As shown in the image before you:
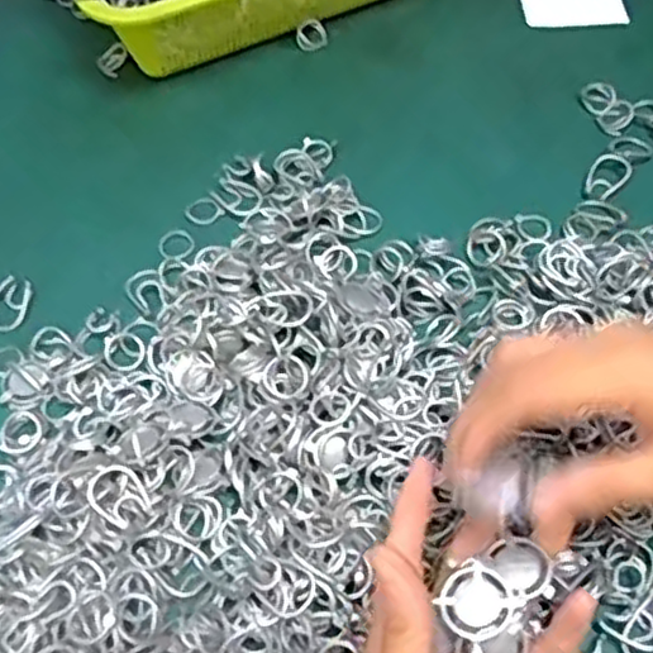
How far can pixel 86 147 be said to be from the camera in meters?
0.567

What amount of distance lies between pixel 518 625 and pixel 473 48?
426 millimetres

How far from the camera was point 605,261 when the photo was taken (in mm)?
461

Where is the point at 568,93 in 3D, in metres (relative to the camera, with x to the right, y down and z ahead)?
(0.164, -0.158, 0.568)

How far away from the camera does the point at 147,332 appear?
1.534ft

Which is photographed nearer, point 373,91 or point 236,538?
point 236,538

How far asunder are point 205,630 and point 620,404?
20.4cm

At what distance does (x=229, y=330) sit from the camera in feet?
1.464

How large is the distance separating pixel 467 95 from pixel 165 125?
204 mm

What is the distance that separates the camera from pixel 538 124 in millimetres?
563

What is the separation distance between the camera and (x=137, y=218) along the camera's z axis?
523mm

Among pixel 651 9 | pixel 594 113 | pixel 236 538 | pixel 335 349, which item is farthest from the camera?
pixel 651 9

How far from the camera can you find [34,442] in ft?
1.421

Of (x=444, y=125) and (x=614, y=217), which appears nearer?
(x=614, y=217)

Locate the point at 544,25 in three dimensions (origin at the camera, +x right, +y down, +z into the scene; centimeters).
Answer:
(15.8, -21.8, 60.9)

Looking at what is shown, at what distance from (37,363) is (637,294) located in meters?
0.322

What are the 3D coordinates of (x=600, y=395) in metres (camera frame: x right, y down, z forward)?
(0.092, 0.023, 0.281)

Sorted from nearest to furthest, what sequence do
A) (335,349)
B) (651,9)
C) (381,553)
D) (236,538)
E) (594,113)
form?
(381,553) < (236,538) < (335,349) < (594,113) < (651,9)

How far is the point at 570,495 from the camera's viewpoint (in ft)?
0.979

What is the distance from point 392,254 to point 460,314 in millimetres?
54

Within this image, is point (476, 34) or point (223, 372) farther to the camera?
point (476, 34)

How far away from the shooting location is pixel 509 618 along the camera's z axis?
0.305 metres

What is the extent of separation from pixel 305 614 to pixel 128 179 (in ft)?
0.983
